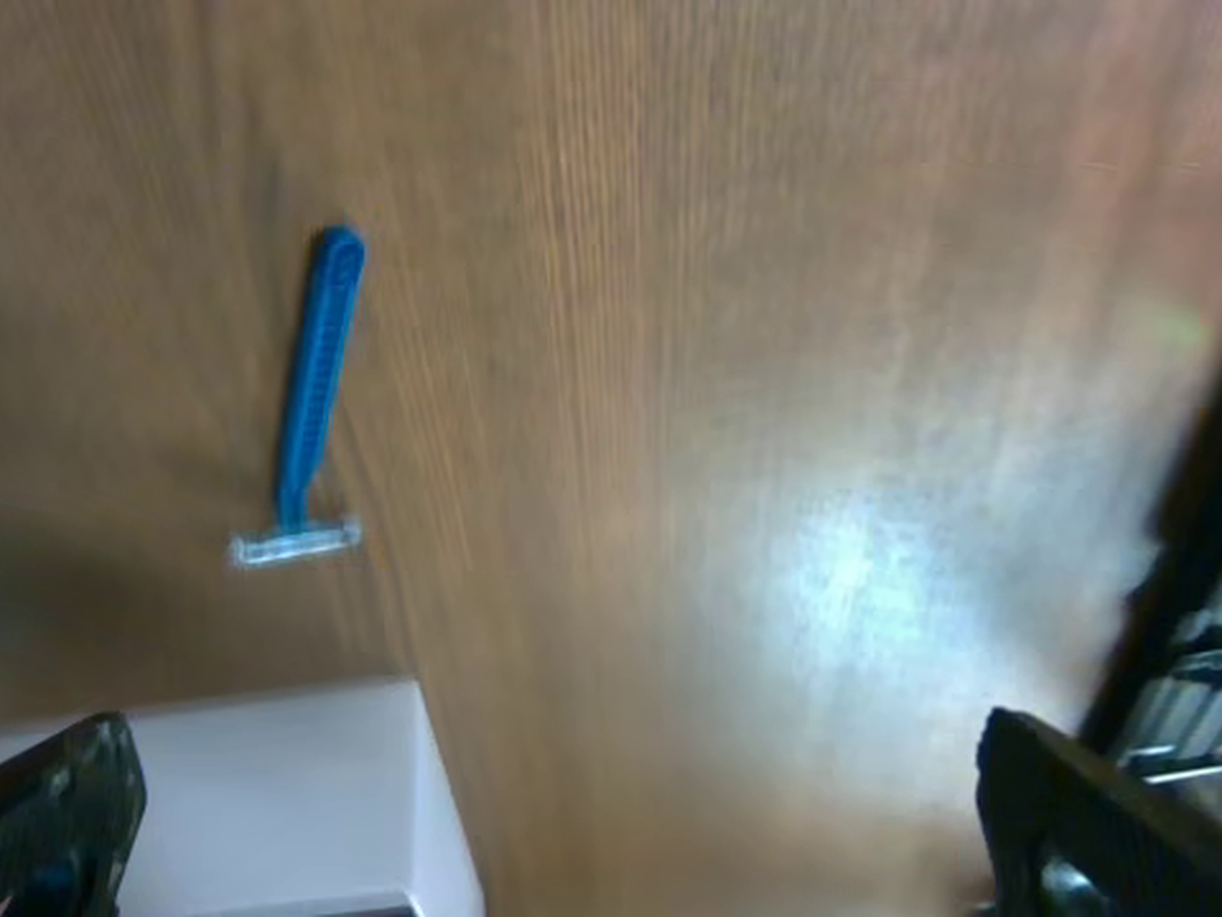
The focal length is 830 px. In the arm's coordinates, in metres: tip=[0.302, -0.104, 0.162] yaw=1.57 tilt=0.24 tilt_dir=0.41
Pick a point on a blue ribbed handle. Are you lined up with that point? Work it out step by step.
Blue ribbed handle: at (339, 250)
Spot straight below the gripper: (483, 211)
Offset right in the image ~ -0.040 m
Offset up in the image ~ -0.008 m
Image right, in the arm's axes = (cos(yaw), sin(yaw)) = (cos(1.57), sin(1.57)) = (0.001, 1.000)
Image up, in the arm's axes = (-sin(yaw), cos(yaw)) = (-1.000, 0.001)
Move = offset right * image right + offset up * image up = -0.040 * (0.001, 1.000) + (-0.008) * (-1.000, 0.001) = (0.008, -0.040) m
Goal = tip + move = (0.302, -0.104) + (0.008, -0.040) = (0.310, -0.144) m
Length of the move = sqrt(0.008**2 + (-0.040)**2) = 0.041 m
Lined up (within 0.02 m)? 0.041 >= 0.02, so no
